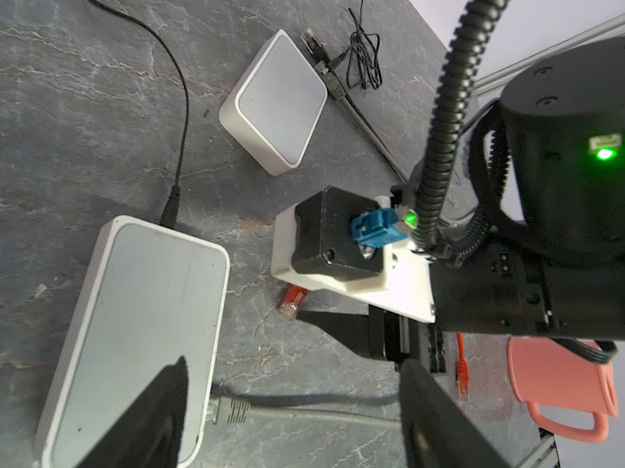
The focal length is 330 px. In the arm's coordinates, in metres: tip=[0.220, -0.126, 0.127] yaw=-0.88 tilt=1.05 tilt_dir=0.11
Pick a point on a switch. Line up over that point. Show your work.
Switch: pixel (140, 329)
Going straight down, the gripper lands at: (144, 363)
Offset right in the picture ≈ -0.004 m
Offset up in the picture ≈ 0.014 m
Picture right, in the arm's axes = (cos(yaw), sin(yaw)) = (cos(-0.88), sin(-0.88)) = (0.637, -0.771)
Picture up, in the arm's axes = (-sin(yaw), cos(yaw)) = (0.771, 0.637)
Move = offset right × picture right + offset up × picture up = -0.004 × (0.637, -0.771) + 0.014 × (0.771, 0.637) = (0.008, 0.012) m
Target = tip + move = (0.220, -0.126) + (0.008, 0.012) = (0.228, -0.114) m
Length of the move = √(0.008² + 0.012²) = 0.014 m
Already lined up (within 0.02 m)? 0.014 < 0.02, so yes
